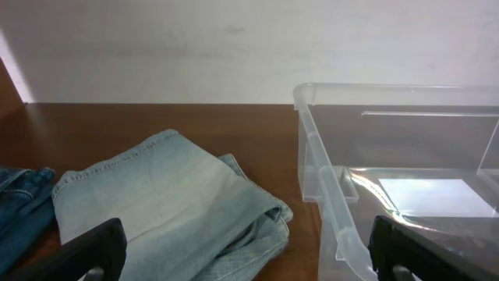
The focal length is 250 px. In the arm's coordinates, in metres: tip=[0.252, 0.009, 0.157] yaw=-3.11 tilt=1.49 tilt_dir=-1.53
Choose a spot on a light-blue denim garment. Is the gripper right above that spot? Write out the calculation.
Light-blue denim garment: pixel (207, 231)
Going straight down, the gripper lands: below the picture
Error right in the picture ≈ -0.041 m
Error up in the picture ≈ 0.102 m
Picture right, in the arm's axes = (cos(yaw), sin(yaw)) = (cos(-3.11), sin(-3.11)) = (-1.000, -0.032)
Picture up, in the arm's axes = (-sin(yaw), cos(yaw)) = (0.032, -1.000)
Move = error right · picture right + error up · picture up = -0.041 · (-1.000, -0.032) + 0.102 · (0.032, -1.000) = (0.044, -0.101) m
New position = tip + move = (0.252, 0.009) + (0.044, -0.101) = (0.296, -0.092) m
Length of the move = √(0.044² + (-0.101)²) = 0.110 m
Lined up (within 0.02 m)? 0.110 ≥ 0.02, so no
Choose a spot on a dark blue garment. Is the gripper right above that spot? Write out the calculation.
Dark blue garment: pixel (26, 207)
Going straight down, the gripper lands: below the picture
Error right in the picture ≈ -0.248 m
Error up in the picture ≈ 0.135 m
Picture right, in the arm's axes = (cos(yaw), sin(yaw)) = (cos(-3.11), sin(-3.11)) = (-1.000, -0.032)
Picture up, in the arm's axes = (-sin(yaw), cos(yaw)) = (0.032, -1.000)
Move = error right · picture right + error up · picture up = -0.248 · (-1.000, -0.032) + 0.135 · (0.032, -1.000) = (0.252, -0.127) m
New position = tip + move = (0.252, 0.009) + (0.252, -0.127) = (0.504, -0.118) m
Length of the move = √(0.252² + (-0.127)²) = 0.282 m
Lined up (within 0.02 m)? 0.282 ≥ 0.02, so no
